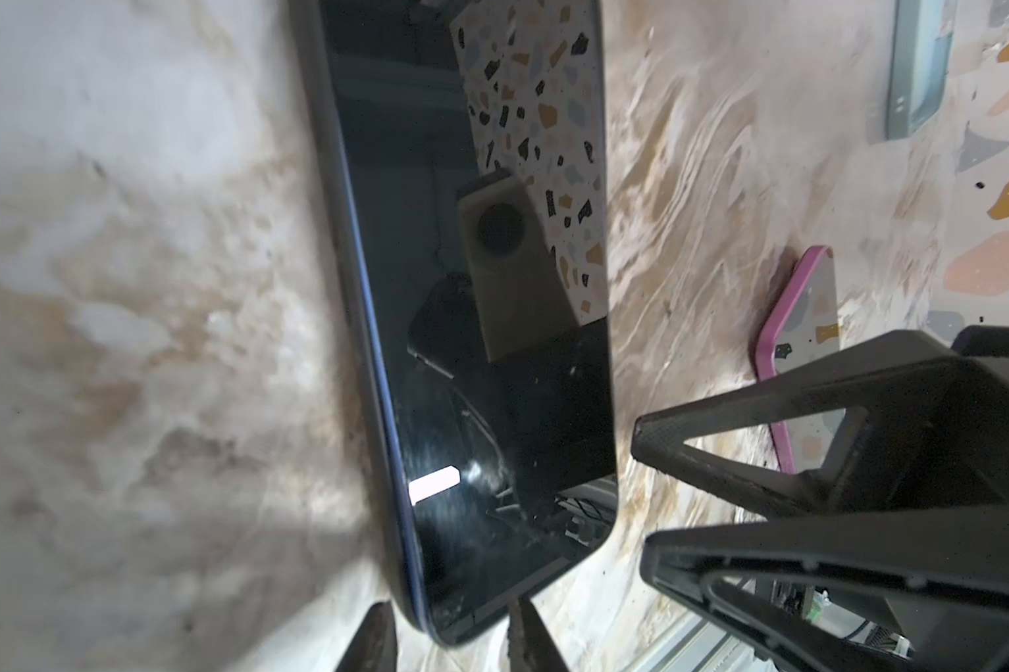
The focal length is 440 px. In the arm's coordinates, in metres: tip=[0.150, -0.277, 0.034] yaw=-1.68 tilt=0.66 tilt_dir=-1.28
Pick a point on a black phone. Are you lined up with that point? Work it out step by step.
Black phone: at (396, 22)
Spot straight below the gripper: (405, 584)
Error right in the picture ≈ 0.001 m
Error up in the picture ≈ 0.115 m
Picture right, in the arm's axes = (cos(yaw), sin(yaw)) = (cos(-1.68), sin(-1.68)) = (-0.109, -0.994)
Picture up, in the arm's axes = (-sin(yaw), cos(yaw)) = (0.994, -0.109)
Move = error right × picture right + error up × picture up = 0.001 × (-0.109, -0.994) + 0.115 × (0.994, -0.109) = (0.114, -0.014) m
New position = tip + move = (0.150, -0.277) + (0.114, -0.014) = (0.264, -0.291) m
Distance to move = √(0.114² + (-0.014)²) = 0.115 m
Lined up (within 0.02 m)? 0.115 ≥ 0.02, so no
